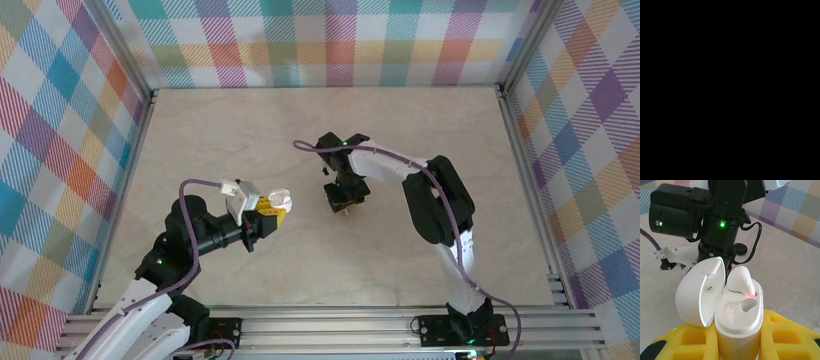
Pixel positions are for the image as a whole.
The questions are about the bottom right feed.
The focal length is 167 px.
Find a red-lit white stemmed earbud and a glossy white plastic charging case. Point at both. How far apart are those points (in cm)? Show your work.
Red-lit white stemmed earbud: pixel (741, 281), depth ≈ 8.6 cm
Glossy white plastic charging case: pixel (738, 319), depth ≈ 6.9 cm
Offset in the image plane ≈ 1.4 cm
Depth offset = 8.6 - 6.9 = 1.7 cm
Total distance = √(offset in the image plane² + depth offset²) = √(1.4² + 1.7²) = 2.2 cm
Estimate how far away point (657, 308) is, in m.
0.338
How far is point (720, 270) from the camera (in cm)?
9.4
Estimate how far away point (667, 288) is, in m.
0.382
